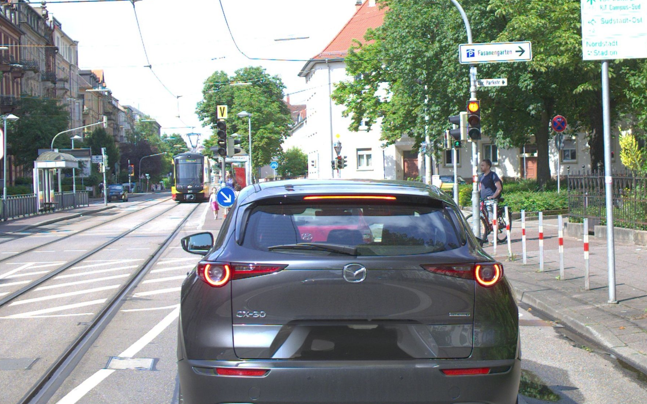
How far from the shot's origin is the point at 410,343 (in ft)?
20.2

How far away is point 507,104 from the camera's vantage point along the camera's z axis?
4720 cm

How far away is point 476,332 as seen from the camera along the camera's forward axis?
603 cm

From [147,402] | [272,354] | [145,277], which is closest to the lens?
[272,354]

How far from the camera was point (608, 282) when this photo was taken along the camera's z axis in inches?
667

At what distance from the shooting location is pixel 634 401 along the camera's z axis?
354 inches

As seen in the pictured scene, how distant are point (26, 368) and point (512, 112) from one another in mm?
36806

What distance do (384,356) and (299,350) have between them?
0.41m

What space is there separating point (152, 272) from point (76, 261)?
3.98 metres

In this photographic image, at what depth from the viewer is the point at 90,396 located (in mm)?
8786

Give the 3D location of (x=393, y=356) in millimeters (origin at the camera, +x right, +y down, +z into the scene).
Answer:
(340, 744, 6059)

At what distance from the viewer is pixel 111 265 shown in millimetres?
22472

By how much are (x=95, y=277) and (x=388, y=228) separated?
476 inches

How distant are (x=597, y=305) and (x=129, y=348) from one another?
5.77 meters

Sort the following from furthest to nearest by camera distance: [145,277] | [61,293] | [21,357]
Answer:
[145,277], [61,293], [21,357]

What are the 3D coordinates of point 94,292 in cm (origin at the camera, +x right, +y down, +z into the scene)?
(-311, 122, 1704)

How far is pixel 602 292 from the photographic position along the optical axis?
614 inches

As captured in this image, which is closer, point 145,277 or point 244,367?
point 244,367

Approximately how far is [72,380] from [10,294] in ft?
26.0

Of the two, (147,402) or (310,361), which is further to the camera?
(147,402)

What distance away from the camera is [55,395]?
885cm

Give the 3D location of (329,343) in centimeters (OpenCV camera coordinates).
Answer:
(3, 68, 610)

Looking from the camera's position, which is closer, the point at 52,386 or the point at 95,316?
the point at 52,386
